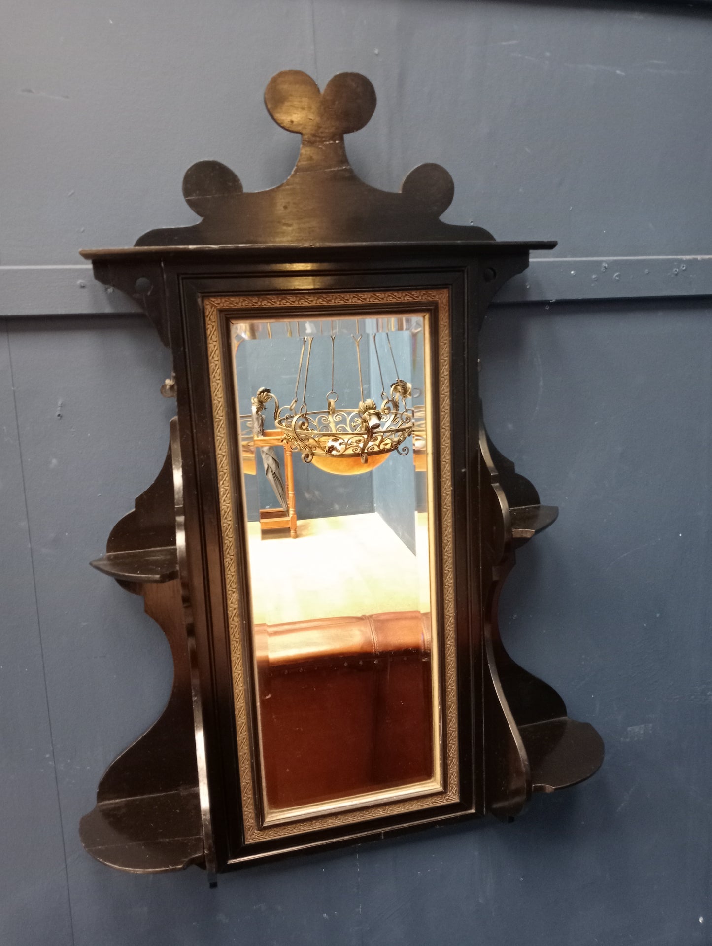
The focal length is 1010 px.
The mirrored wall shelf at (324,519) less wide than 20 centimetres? no
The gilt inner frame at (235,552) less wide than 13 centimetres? no
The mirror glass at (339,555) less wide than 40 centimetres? yes
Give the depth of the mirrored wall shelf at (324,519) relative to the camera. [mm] 1192 millimetres
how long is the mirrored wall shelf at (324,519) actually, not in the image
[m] 0.877 metres
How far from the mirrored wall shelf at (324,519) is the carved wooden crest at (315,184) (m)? 0.382 metres
